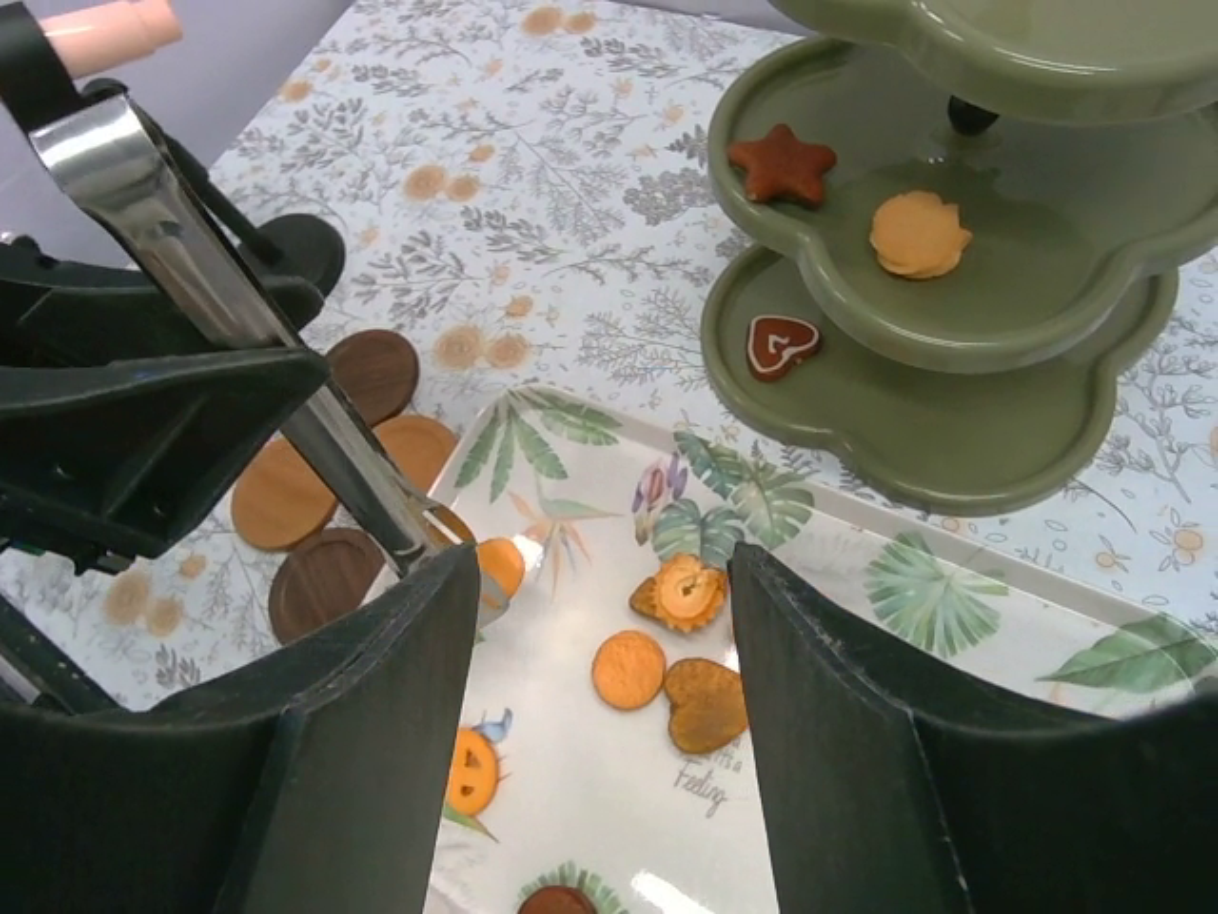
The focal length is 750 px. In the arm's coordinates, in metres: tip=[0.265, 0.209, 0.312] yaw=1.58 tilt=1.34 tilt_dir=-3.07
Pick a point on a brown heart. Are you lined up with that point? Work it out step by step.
Brown heart: at (708, 715)
Spot straight below the gripper: (741, 731)
Error right in the image ~ -0.015 m
Error up in the image ~ 0.007 m
Image right, in the arm's axes = (cos(yaw), sin(yaw)) = (cos(1.58), sin(1.58)) = (-0.009, 1.000)
Image up, in the arm's axes = (-sin(yaw), cos(yaw)) = (-1.000, -0.009)
Move = error right * image right + error up * image up = -0.015 * (-0.009, 1.000) + 0.007 * (-1.000, -0.009) = (-0.007, -0.015) m
New position = tip + move = (0.265, 0.209) + (-0.007, -0.015) = (0.258, 0.194) m
Distance to move = sqrt((-0.007)**2 + (-0.015)**2) = 0.017 m
Lined up (within 0.02 m)? 0.017 < 0.02, so yes
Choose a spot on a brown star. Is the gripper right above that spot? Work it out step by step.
Brown star: at (785, 166)
Spot straight below the gripper: (741, 731)
Error right in the image ~ 0.053 m
Error up in the image ~ 0.234 m
Image right, in the arm's axes = (cos(yaw), sin(yaw)) = (cos(1.58), sin(1.58)) = (-0.009, 1.000)
Image up, in the arm's axes = (-sin(yaw), cos(yaw)) = (-1.000, -0.009)
Move = error right * image right + error up * image up = 0.053 * (-0.009, 1.000) + 0.234 * (-1.000, -0.009) = (-0.234, 0.051) m
New position = tip + move = (0.265, 0.209) + (-0.234, 0.051) = (0.031, 0.260) m
Distance to move = sqrt((-0.234)**2 + 0.051**2) = 0.239 m
Lined up (within 0.02 m)? 0.239 >= 0.02, so no
